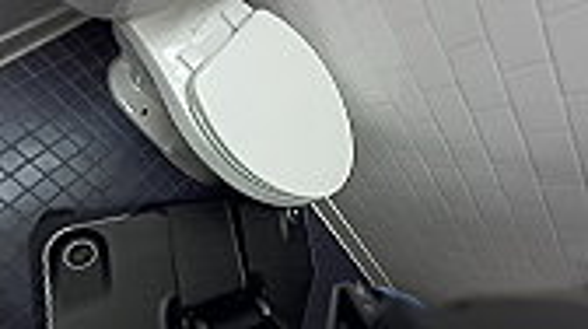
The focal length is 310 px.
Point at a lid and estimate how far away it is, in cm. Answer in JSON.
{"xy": [264, 92], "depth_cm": 66.1}
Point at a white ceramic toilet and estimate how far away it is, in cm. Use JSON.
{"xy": [222, 89], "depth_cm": 59.8}
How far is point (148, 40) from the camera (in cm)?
56.1
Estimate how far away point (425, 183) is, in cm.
91.5
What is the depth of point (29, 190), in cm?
77.5
